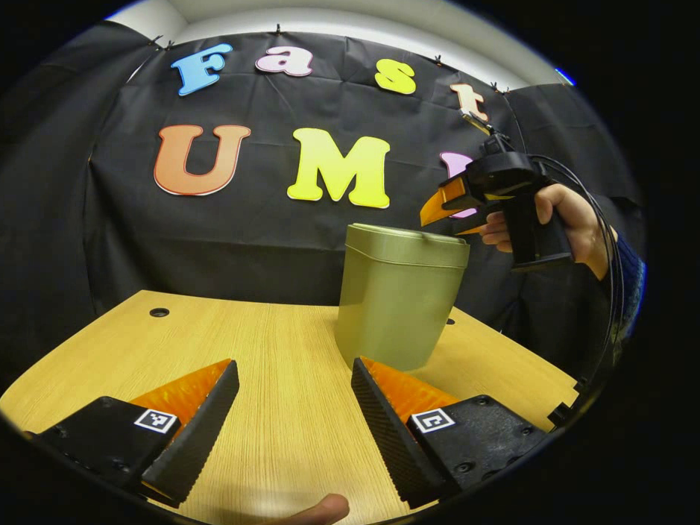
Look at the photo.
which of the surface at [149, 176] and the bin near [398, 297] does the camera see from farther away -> The surface at [149, 176]
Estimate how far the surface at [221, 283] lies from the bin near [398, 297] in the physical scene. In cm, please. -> ~52.6 centimetres
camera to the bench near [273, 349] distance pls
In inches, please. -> ~16.7 inches
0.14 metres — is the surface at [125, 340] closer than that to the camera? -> No
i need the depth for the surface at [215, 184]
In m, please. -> ~0.586 metres
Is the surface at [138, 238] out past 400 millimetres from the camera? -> Yes
